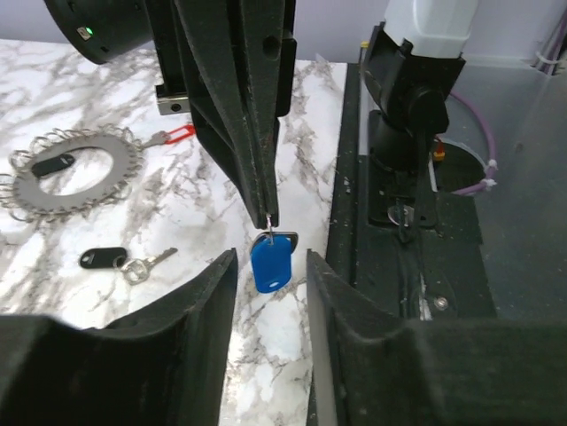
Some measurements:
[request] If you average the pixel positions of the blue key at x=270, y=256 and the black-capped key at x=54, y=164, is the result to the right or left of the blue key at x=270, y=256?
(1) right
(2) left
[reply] 2
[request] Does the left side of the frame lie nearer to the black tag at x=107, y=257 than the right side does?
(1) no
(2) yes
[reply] 2
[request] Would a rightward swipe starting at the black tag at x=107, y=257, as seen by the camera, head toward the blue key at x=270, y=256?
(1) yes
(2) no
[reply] 1
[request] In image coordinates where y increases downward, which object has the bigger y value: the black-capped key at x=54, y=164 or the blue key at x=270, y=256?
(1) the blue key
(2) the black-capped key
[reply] 1
